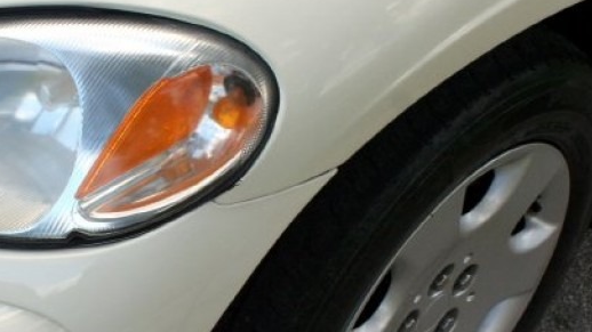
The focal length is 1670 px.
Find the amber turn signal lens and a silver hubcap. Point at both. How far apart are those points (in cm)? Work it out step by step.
Amber turn signal lens: at (174, 143), depth ≈ 135.2 cm
Silver hubcap: at (438, 314), depth ≈ 171.1 cm
Gap in the image plane ≈ 31.8 cm
Depth gap = 171.1 − 135.2 = 35.9 cm
Distance = √(gap in the image plane² + depth gap²) = √(31.8² + 35.9²) = 48.0 cm
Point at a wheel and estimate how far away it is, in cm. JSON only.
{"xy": [394, 297], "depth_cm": 161.6}
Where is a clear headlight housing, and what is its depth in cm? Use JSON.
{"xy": [12, 127], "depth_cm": 136.7}
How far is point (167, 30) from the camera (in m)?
1.34
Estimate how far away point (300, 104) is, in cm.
135.9
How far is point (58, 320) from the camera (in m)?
1.35
